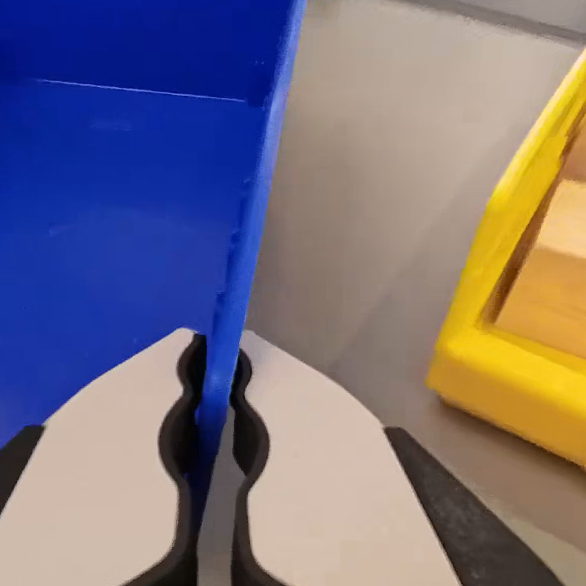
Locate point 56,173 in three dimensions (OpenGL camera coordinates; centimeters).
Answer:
(-12.6, 6.0, -28.2)

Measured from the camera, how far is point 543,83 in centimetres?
46.4

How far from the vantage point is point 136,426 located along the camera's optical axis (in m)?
0.088

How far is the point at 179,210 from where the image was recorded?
27.4cm

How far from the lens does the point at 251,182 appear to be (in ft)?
0.529

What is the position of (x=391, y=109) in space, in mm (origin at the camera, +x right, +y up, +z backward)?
(65, 125, -429)

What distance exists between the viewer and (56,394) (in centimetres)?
19.7

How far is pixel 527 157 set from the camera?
0.646 feet

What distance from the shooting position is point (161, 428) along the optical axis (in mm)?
89

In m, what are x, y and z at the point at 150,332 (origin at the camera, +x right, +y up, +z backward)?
(-0.061, -0.018, -0.222)

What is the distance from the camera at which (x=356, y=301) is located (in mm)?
290

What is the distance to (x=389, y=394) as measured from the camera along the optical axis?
0.817 feet
